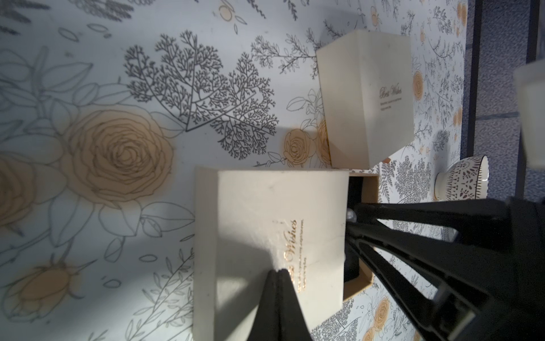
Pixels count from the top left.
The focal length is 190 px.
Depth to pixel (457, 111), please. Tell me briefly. The depth of pixel (457, 111) is 42.9 centimeters.
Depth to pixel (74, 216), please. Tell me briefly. The depth of pixel (74, 216) is 7.9 centimeters.
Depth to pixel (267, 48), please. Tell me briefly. The depth of pixel (267, 48) is 12.8 centimeters.
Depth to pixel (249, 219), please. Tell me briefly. The depth of pixel (249, 219) is 8.7 centimeters.
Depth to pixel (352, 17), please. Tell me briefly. The depth of pixel (352, 17) is 18.1 centimeters.
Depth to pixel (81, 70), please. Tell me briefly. The depth of pixel (81, 70) is 7.8 centimeters.
